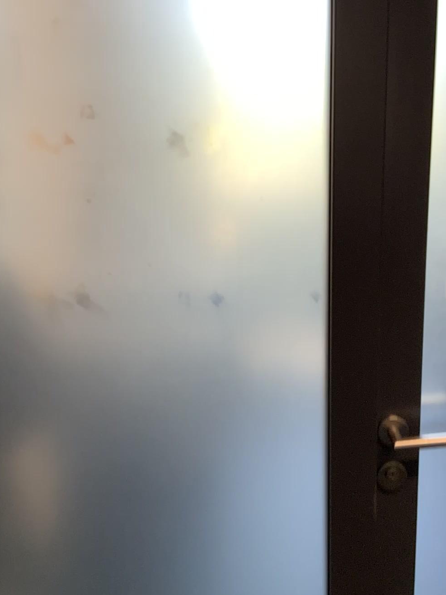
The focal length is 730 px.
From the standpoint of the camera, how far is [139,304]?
1.19 m

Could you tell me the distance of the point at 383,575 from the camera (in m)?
1.30

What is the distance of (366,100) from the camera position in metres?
1.06

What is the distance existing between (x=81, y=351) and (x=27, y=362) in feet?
0.30

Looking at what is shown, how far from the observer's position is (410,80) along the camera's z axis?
108 cm

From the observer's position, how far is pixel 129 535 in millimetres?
1310

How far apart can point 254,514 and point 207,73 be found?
0.76 meters

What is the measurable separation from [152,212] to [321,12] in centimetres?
39

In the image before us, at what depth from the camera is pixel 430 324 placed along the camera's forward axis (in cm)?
118

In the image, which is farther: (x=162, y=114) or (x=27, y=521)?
(x=27, y=521)

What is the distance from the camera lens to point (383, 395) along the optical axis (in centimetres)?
120

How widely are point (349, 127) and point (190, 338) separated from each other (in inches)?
16.6

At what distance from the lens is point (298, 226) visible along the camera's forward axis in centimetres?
115

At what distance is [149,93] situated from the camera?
1109mm

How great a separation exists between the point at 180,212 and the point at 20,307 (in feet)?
1.00

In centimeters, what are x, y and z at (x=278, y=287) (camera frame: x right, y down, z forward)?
(9, -2, 118)

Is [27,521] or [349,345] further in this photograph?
[27,521]

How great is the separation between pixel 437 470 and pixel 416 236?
17.4 inches

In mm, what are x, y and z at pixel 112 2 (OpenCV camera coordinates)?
(-163, -435, 1078)

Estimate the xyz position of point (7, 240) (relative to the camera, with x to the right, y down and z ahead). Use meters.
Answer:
(-0.34, -0.09, 1.17)
